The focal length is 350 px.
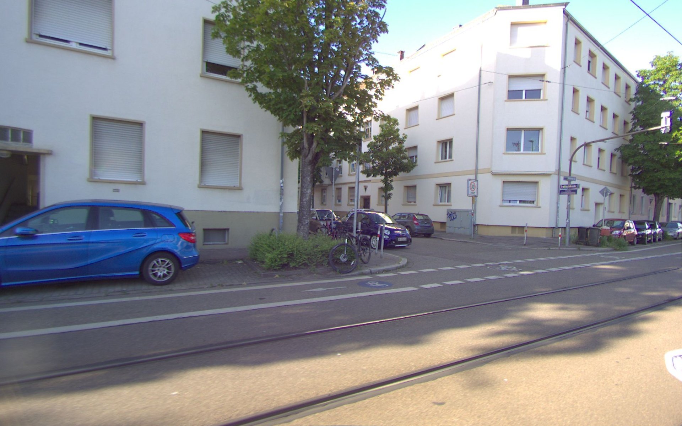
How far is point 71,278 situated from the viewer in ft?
21.7

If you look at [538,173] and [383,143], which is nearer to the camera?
[538,173]

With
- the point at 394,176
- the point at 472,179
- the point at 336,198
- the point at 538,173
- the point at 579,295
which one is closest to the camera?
the point at 579,295

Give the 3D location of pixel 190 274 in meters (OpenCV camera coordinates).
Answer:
(-3.25, 1.19, 7.39)

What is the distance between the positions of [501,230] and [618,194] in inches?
716

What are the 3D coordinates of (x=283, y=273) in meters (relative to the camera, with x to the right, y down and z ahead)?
(-1.36, 1.27, 7.94)

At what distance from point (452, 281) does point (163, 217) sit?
6033 millimetres

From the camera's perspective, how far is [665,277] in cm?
879

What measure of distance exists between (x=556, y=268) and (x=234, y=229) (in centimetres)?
939

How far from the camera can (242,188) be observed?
1110 cm

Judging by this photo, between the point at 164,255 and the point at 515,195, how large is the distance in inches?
846

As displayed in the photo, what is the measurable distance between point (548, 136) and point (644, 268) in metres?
13.3

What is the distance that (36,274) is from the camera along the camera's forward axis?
5919 mm

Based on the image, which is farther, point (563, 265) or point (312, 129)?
point (563, 265)

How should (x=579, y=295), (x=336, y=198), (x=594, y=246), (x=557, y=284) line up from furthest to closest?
1. (x=336, y=198)
2. (x=594, y=246)
3. (x=557, y=284)
4. (x=579, y=295)

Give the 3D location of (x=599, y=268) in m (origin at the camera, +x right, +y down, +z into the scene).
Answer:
(7.12, 1.41, 9.73)

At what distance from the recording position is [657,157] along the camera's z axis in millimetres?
25899

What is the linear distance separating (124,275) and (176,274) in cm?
95

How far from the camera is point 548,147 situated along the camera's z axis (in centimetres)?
2145

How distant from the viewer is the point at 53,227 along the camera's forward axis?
19.7 ft

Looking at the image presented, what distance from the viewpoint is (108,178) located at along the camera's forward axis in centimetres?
935

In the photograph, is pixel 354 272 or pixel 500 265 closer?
pixel 354 272

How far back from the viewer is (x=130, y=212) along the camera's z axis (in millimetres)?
6547
